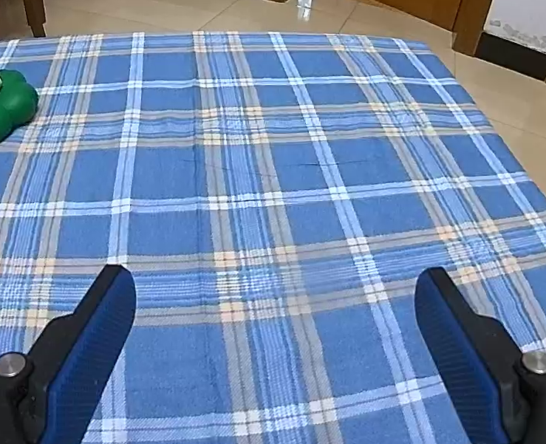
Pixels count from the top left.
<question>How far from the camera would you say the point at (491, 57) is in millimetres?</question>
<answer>1691 millimetres</answer>
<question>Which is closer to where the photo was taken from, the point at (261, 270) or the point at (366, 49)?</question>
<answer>the point at (261, 270)</answer>
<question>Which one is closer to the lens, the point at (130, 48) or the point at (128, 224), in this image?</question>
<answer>the point at (128, 224)</answer>
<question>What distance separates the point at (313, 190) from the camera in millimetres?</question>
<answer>322 millimetres</answer>
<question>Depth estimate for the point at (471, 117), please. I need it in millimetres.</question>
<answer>406 millimetres</answer>
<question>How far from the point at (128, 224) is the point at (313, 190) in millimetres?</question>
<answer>131 millimetres</answer>
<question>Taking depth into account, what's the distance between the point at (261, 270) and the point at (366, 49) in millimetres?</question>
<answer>318 millimetres</answer>
